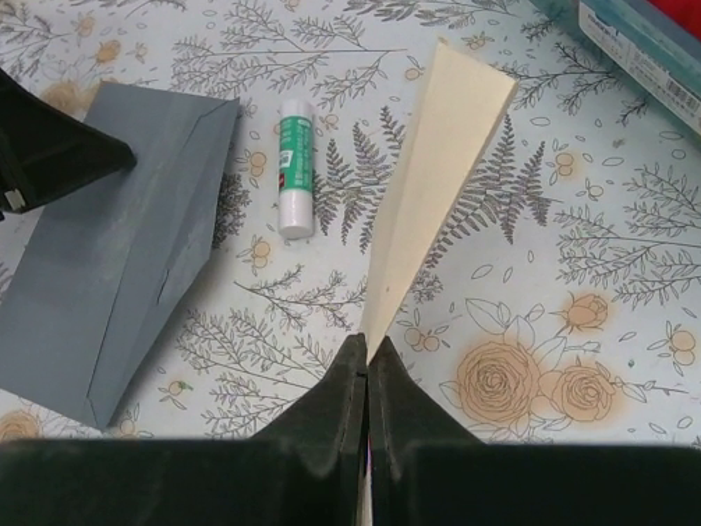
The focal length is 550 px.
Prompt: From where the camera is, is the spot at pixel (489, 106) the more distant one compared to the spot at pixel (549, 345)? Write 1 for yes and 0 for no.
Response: 0

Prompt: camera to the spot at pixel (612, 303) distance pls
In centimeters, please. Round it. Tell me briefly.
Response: 26 cm from the camera.

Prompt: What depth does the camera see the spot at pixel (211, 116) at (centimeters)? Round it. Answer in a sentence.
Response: It's roughly 37 cm from the lens.

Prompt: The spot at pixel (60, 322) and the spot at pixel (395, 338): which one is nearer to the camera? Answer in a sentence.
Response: The spot at pixel (395, 338) is in front.

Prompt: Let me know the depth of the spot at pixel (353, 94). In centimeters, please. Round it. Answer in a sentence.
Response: Its depth is about 34 cm.

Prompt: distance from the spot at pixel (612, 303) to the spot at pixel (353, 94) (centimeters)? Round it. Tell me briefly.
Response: Estimated: 19 cm.

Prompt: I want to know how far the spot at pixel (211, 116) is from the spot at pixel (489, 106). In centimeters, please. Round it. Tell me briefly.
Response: roughly 30 cm

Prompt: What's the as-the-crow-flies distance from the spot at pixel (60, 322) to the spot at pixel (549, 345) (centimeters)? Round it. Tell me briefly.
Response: approx 30 cm

